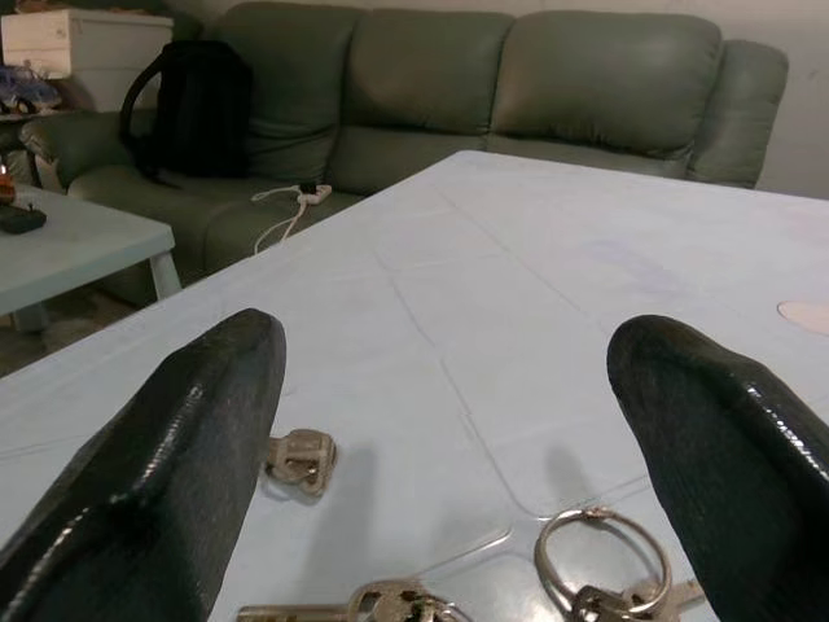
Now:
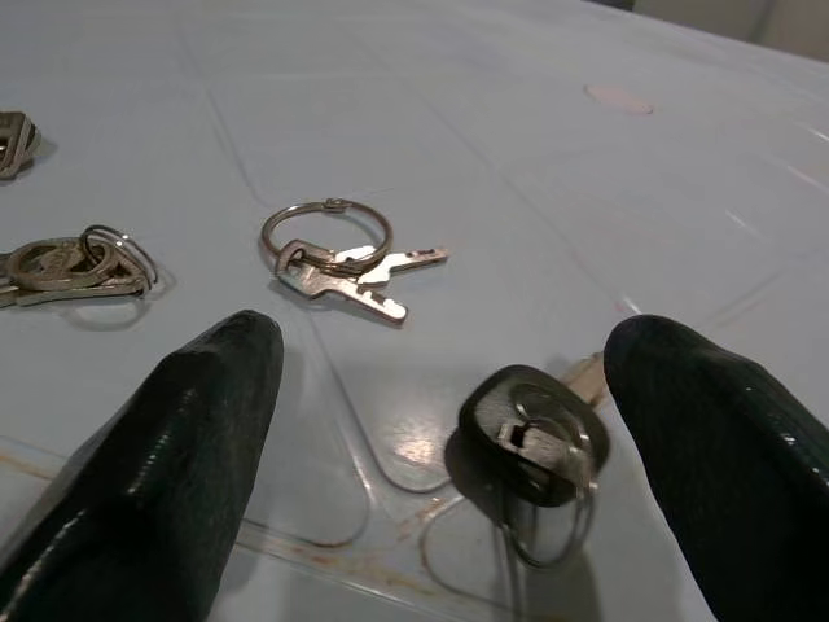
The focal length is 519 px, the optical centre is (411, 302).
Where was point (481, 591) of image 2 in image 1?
out of view
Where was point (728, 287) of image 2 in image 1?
out of view
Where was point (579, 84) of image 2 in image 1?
[758, 306]
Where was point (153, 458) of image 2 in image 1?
on the gripper
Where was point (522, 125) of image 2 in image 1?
hidden
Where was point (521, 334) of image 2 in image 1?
out of view
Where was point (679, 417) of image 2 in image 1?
on the gripper
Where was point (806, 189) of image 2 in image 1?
out of view
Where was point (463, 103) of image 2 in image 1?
hidden
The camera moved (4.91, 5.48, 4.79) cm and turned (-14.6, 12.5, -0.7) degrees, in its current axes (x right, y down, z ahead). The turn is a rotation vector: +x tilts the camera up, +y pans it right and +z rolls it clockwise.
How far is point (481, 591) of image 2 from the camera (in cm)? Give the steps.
Match in image 1: out of view, so can't triangulate
Depth by eye ≈ 9.7 cm
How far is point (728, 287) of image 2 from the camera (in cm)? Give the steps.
Match in image 1: out of view, so can't triangulate
Depth by eye ≈ 18.9 cm
